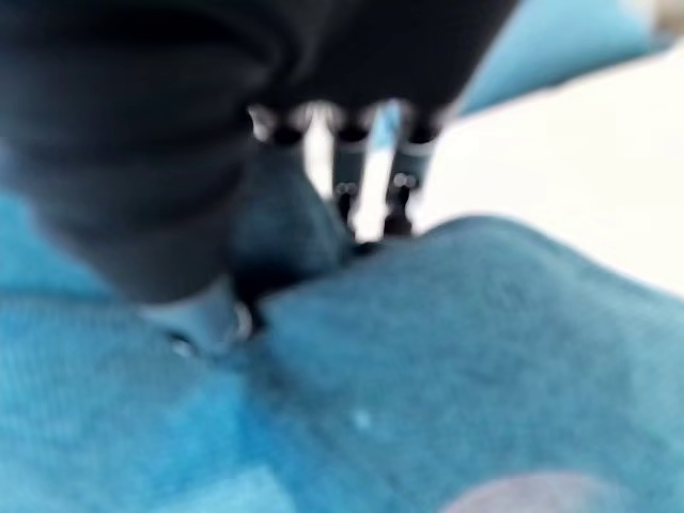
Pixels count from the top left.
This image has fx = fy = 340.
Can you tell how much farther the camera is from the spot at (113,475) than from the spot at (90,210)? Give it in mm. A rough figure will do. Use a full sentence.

The camera's distance to the spot at (113,475) is greater than its distance to the spot at (90,210) by 77 mm.

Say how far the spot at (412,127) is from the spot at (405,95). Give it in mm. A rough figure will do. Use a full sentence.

Measured in 3D, the distance from the spot at (412,127) to the spot at (405,95) is 25 mm.

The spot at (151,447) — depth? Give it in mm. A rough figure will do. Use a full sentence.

The camera is separated from the spot at (151,447) by 155 mm.

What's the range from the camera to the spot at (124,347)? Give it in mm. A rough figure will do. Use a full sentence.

The photo places the spot at (124,347) at a depth of 161 mm.

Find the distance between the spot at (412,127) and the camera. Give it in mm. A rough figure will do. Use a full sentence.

The estimated depth of the spot at (412,127) from the camera is 111 mm.

